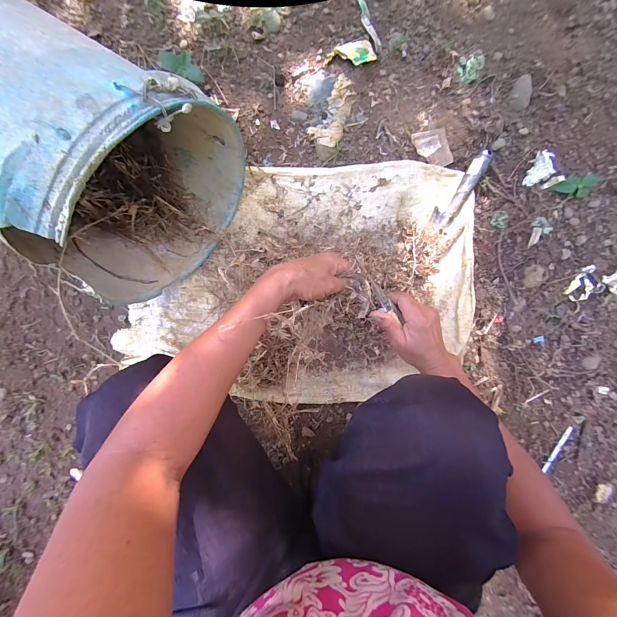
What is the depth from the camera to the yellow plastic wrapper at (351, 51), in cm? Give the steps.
Edges: (325, 62), (373, 48)
Actual size across the view ≈ 9.5 cm
Size in pixels = √((373 - 325)² + (62 - 48)²) = 50 px
Focal length ≈ 280 px
Distance from the camera = focal length · actual size / size in pixels = 280 · 9.5 / 50 = 53.2 cm
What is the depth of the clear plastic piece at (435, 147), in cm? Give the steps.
Edges: (431, 129), (443, 166)
Actual size across the view ≈ 7.6 cm
Size in pixels = √((443 - 431)² + (166 - 129)²) = 39 px
Distance from the camera = focal length · actual size / size in pixels = 280 · 7.6 / 39 = 54.6 cm
